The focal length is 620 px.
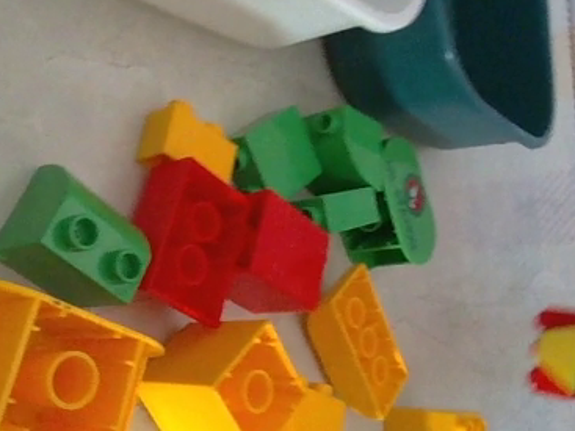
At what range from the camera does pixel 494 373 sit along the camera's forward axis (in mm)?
432

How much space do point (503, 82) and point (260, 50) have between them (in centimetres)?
20.5

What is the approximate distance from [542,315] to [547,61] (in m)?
0.160

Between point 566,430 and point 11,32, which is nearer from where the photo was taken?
point 11,32

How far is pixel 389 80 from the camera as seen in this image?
295 mm

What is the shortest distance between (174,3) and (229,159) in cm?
5.6

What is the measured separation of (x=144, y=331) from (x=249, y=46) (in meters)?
0.133

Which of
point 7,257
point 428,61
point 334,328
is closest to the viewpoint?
point 7,257

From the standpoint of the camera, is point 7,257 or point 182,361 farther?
point 182,361

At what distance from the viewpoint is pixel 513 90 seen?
15.95 inches

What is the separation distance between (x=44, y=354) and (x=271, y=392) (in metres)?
0.079

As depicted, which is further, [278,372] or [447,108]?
[447,108]

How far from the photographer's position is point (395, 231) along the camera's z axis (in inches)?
11.21

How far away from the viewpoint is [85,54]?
0.202m

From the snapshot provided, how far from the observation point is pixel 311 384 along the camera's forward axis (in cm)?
23.1

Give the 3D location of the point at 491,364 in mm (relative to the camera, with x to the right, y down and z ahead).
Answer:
(142, 104, 429)

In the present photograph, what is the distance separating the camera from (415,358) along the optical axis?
347 millimetres

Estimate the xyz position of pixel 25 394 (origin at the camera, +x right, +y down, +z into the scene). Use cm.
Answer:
(-5.9, 4.0, 13.3)

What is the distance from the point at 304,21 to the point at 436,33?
70 mm

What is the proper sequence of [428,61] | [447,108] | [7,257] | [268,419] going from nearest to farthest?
[7,257] < [268,419] < [428,61] < [447,108]

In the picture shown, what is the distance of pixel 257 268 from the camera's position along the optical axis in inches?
8.13

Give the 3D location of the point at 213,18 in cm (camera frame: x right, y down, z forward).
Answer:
(-2.7, -7.1, 22.5)

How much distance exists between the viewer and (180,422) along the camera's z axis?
0.188m
